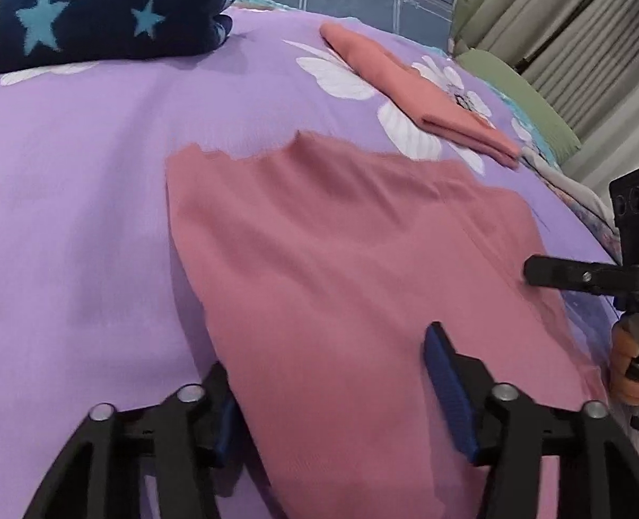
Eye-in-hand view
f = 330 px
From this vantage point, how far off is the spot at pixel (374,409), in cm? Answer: Its depth is about 9.4 cm.
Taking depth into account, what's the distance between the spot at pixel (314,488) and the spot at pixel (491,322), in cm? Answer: They're about 11.6 cm apart.
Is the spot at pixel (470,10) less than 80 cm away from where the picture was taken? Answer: no
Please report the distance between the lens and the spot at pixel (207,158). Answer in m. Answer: Estimated at 0.128 m.
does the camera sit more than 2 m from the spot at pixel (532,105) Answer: no
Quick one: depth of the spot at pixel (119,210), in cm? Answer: The camera is 10.5 cm from the spot at pixel (119,210).
